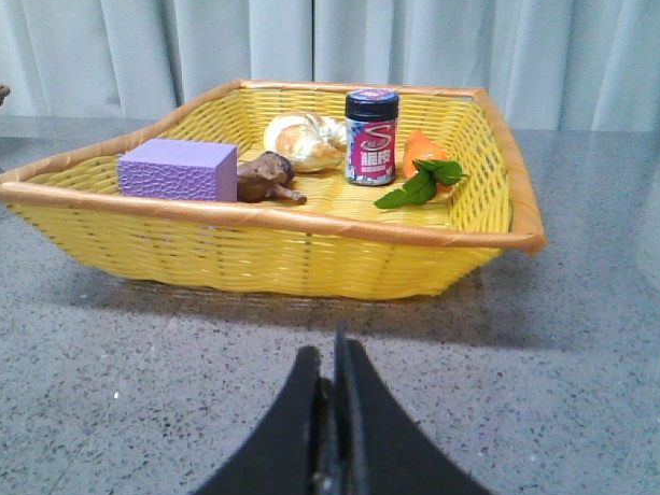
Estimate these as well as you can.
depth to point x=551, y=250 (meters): 0.387
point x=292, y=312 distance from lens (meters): 0.307
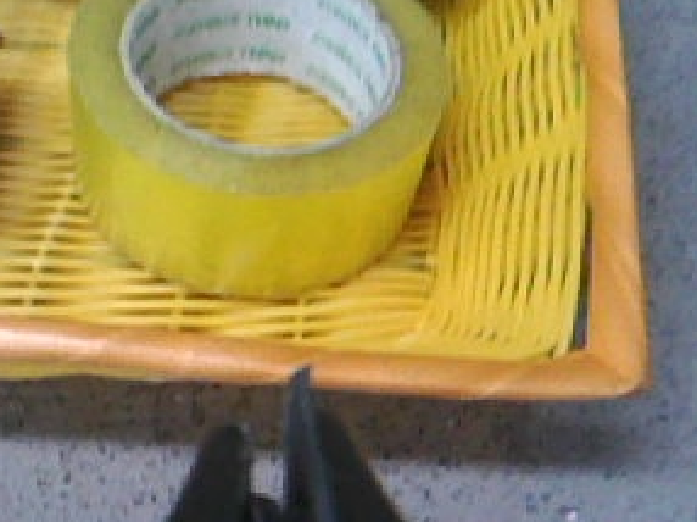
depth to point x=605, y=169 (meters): 0.324
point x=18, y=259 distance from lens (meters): 0.345
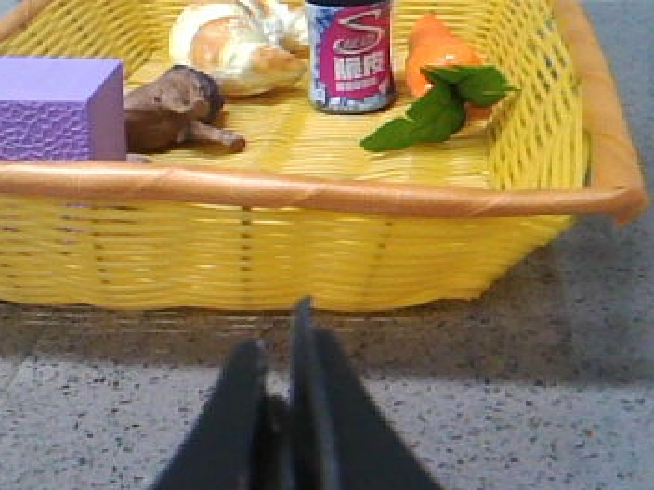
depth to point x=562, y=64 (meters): 0.367
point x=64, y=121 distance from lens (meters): 0.319
